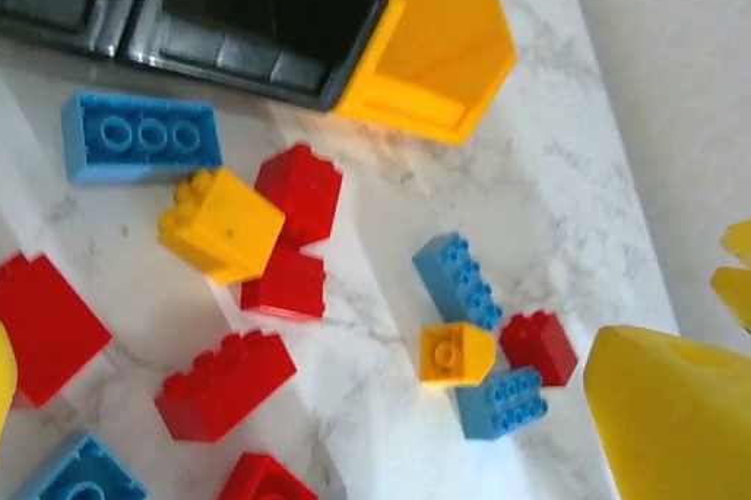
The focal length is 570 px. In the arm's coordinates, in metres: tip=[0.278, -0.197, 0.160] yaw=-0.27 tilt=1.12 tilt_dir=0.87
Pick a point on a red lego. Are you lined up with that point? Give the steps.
Red lego: pixel (56, 334)
Going straight down, the gripper lands at: (54, 389)
Offset right in the image ≈ -0.003 m
Offset up in the image ≈ 0.017 m
Image right, in the arm's axes = (cos(yaw), sin(yaw)) = (cos(-0.27), sin(-0.27)) = (0.964, -0.267)
Image up, in the arm's axes = (-sin(yaw), cos(yaw)) = (0.267, 0.964)
Move = offset right × image right + offset up × image up = -0.003 × (0.964, -0.267) + 0.017 × (0.267, 0.964) = (0.002, 0.017) m
Goal = tip + move = (0.278, -0.197) + (0.002, 0.017) = (0.280, -0.180) m
Length of the move = √(0.002² + 0.017²) = 0.017 m
Lined up (within 0.02 m)? 0.017 < 0.02, so yes
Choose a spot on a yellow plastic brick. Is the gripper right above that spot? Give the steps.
Yellow plastic brick: pixel (222, 227)
Going straight down, the gripper lands at: (54, 389)
Offset right in the image ≈ 0.056 m
Offset up in the image ≈ 0.067 m
Image right, in the arm's axes = (cos(yaw), sin(yaw)) = (cos(-0.27), sin(-0.27)) = (0.964, -0.267)
Image up, in the arm's axes = (-sin(yaw), cos(yaw)) = (0.267, 0.964)
Move = offset right × image right + offset up × image up = 0.056 × (0.964, -0.267) + 0.067 × (0.267, 0.964) = (0.072, 0.050) m
Goal = tip + move = (0.278, -0.197) + (0.072, 0.050) = (0.350, -0.147) m
Length of the move = √(0.072² + 0.050²) = 0.088 m
Lined up (within 0.02 m)? 0.088 ≥ 0.02, so no
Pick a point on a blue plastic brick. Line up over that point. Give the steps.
Blue plastic brick: pixel (122, 139)
Going straight down, the gripper lands at: (54, 389)
Offset right in the image ≈ 0.012 m
Offset up in the image ≈ 0.098 m
Image right, in the arm's axes = (cos(yaw), sin(yaw)) = (cos(-0.27), sin(-0.27)) = (0.964, -0.267)
Image up, in the arm's axes = (-sin(yaw), cos(yaw)) = (0.267, 0.964)
Move = offset right × image right + offset up × image up = 0.012 × (0.964, -0.267) + 0.098 × (0.267, 0.964) = (0.038, 0.091) m
Goal = tip + move = (0.278, -0.197) + (0.038, 0.091) = (0.316, -0.106) m
Length of the move = √(0.038² + 0.091²) = 0.099 m
Lined up to begin with (within 0.02 m)? 0.099 ≥ 0.02, so no
